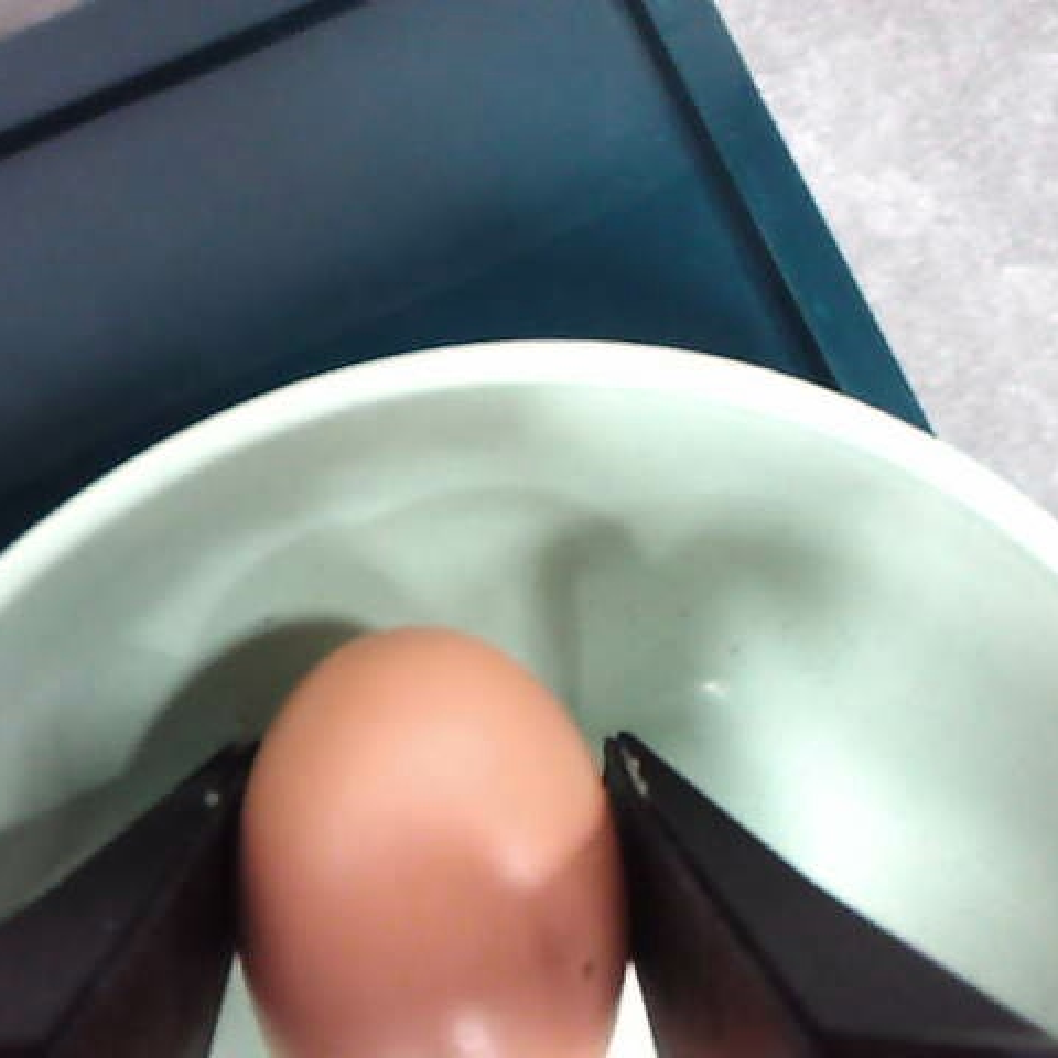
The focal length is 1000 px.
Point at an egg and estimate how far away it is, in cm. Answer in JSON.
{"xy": [435, 904], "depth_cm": 9.6}
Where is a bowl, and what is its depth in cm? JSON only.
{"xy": [752, 574], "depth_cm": 11.9}
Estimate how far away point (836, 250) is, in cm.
14.3
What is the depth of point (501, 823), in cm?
9.8
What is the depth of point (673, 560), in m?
0.123
